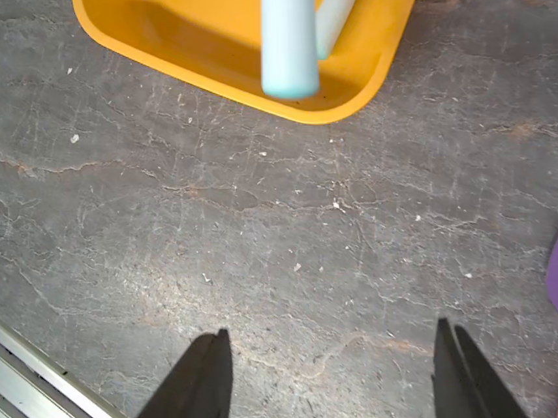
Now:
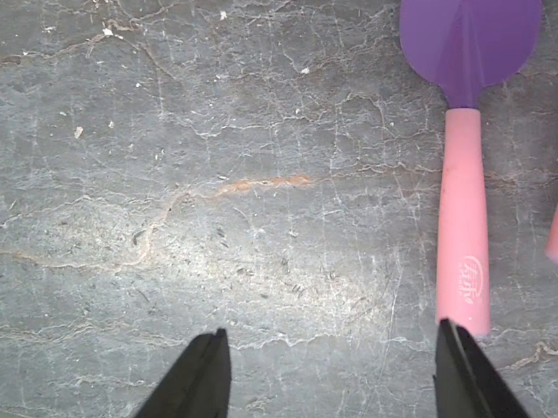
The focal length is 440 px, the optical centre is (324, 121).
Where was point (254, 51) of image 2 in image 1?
[434, 249]
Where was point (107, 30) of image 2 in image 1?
[336, 204]
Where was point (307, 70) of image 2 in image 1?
[469, 275]
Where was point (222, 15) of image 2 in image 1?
[417, 218]
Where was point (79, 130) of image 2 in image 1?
[298, 266]
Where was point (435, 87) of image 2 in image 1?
out of view
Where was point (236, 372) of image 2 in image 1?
out of view
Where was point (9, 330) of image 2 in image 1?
hidden
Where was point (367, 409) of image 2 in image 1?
out of view
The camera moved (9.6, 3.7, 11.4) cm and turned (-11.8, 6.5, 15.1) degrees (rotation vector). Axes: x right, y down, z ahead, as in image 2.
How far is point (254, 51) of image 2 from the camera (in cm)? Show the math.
Match in image 1: (434, 249)
Lens distortion: small, but non-square pixels can throw off triangulation
Depth ≈ 24.1 cm
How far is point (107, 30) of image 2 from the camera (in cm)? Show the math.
Match in image 1: (336, 204)
Lens distortion: small, but non-square pixels can throw off triangulation
Depth ≈ 24.2 cm
